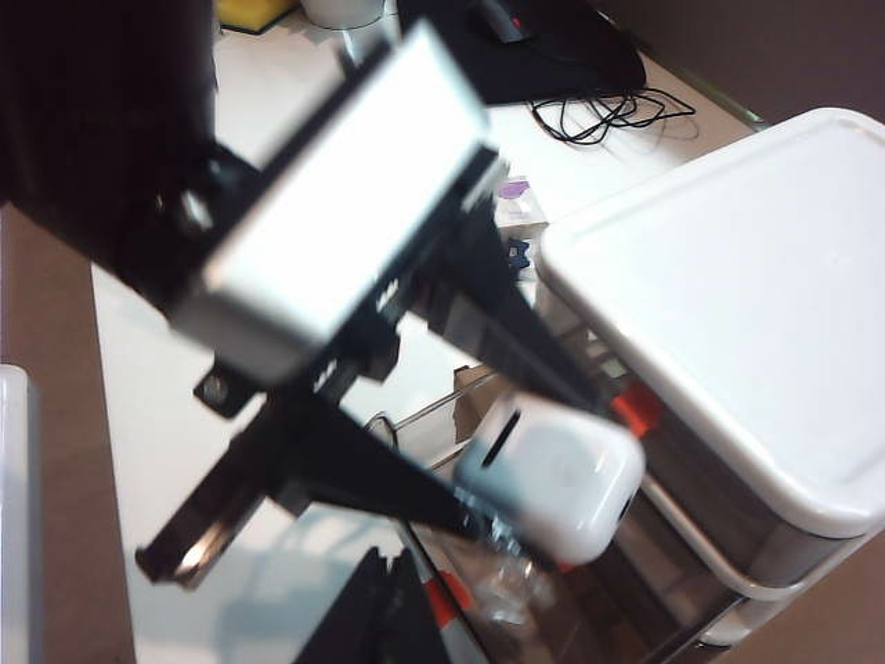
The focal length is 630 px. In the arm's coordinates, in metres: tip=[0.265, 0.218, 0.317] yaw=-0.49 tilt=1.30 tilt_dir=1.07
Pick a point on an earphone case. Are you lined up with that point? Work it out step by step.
Earphone case: pixel (553, 477)
Spot straight below the gripper: below the image
Error right in the image: about 0.039 m
Error up in the image: about 0.054 m
Image right, in the arm's axes = (cos(yaw), sin(yaw)) = (cos(-0.49), sin(-0.49)) = (0.882, -0.471)
Image up, in the arm's axes = (-sin(yaw), cos(yaw)) = (0.471, 0.882)
Move = error right * image right + error up * image up = 0.039 * (0.882, -0.471) + 0.054 * (0.471, 0.882) = (0.060, 0.029) m
Target = tip + move = (0.265, 0.218) + (0.060, 0.029) = (0.325, 0.247) m
Distance to move = sqrt(0.060^2 + 0.029^2) = 0.067 m
Lined up (within 0.02 m)? 0.067 >= 0.02, so no
